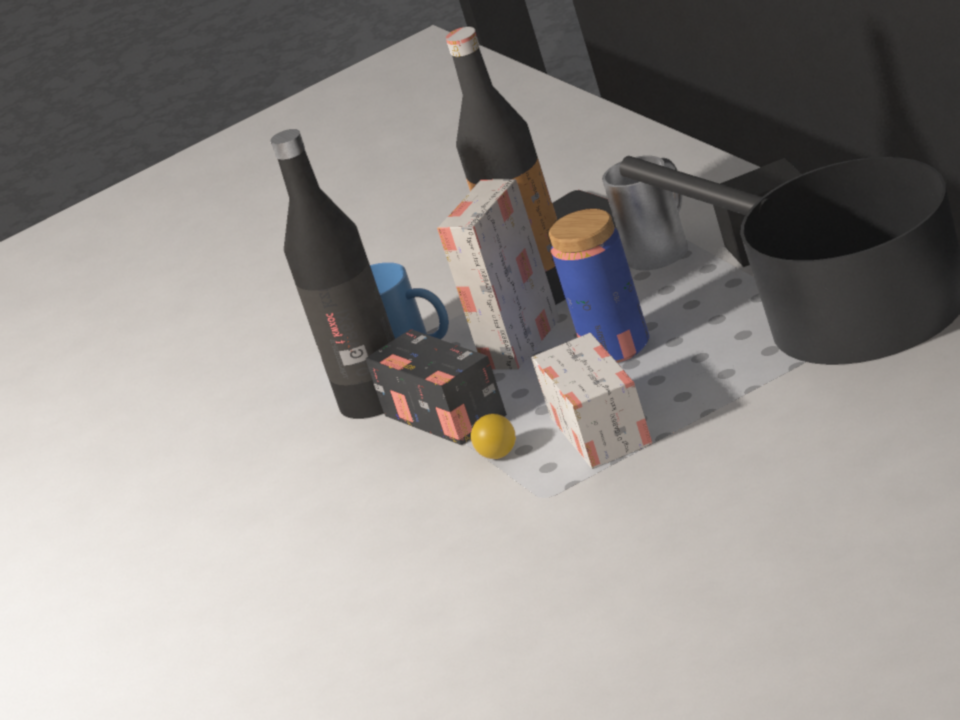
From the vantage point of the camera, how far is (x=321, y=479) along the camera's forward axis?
3.430 metres

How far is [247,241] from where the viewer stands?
3957 millimetres

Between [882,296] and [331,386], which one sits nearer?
[882,296]

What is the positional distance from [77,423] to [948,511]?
3.402ft

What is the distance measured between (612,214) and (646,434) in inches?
15.17

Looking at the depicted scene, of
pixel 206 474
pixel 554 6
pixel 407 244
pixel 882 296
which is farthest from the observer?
pixel 554 6

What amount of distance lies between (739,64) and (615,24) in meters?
0.288

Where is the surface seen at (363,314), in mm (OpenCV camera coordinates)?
(-114, -45, 3463)

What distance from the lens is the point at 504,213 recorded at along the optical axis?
348.5cm

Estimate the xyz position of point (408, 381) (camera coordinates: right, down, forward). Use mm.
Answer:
(-69, 21, 3425)

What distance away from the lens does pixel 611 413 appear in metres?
3.281

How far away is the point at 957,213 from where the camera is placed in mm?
3851

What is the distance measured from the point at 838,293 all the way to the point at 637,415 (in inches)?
8.65

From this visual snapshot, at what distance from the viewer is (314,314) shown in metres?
3.466

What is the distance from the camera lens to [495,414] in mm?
3358

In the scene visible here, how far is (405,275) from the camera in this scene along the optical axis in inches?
139.92

